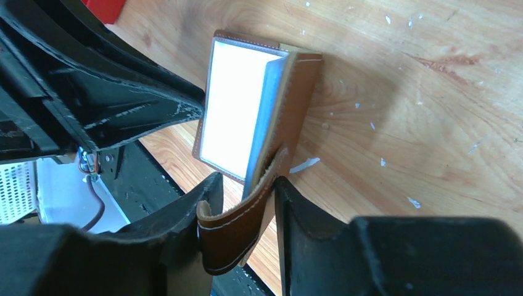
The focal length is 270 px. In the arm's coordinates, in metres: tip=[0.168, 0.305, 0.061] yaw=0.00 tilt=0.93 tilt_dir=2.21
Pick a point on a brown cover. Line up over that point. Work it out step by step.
Brown cover: pixel (231, 230)
Spot straight below the gripper: (290, 163)
Offset right in the image ≈ 0.027 m, after correcting for the viewing angle (in raw pixels, the point is left of the landing spot)
Offset up in the image ≈ -0.006 m
Image right, in the arm's axes = (cos(yaw), sin(yaw)) = (cos(0.00), sin(0.00)) = (1.000, 0.000)
Image up, in the arm's axes = (-sin(yaw), cos(yaw)) = (0.000, 1.000)
Move = offset right * image right + offset up * image up = 0.027 * (1.000, 0.000) + (-0.006) * (0.000, 1.000) = (0.027, -0.006) m
New position = tip + move = (0.168, 0.305) + (0.027, -0.006) = (0.195, 0.299) m
Distance to move = sqrt(0.027^2 + (-0.006)^2) = 0.028 m
Already lined up (within 0.02 m)? 0.028 >= 0.02, so no
